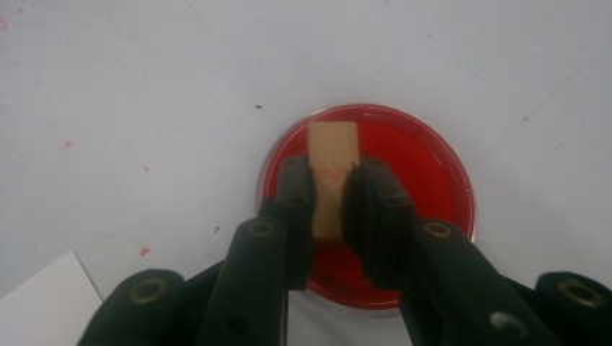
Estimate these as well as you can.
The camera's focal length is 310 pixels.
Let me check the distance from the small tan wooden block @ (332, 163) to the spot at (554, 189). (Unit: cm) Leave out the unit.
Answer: 10.1
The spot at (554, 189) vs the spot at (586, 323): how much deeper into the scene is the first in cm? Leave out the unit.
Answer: 7.6
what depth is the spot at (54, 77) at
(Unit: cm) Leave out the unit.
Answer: 14.5
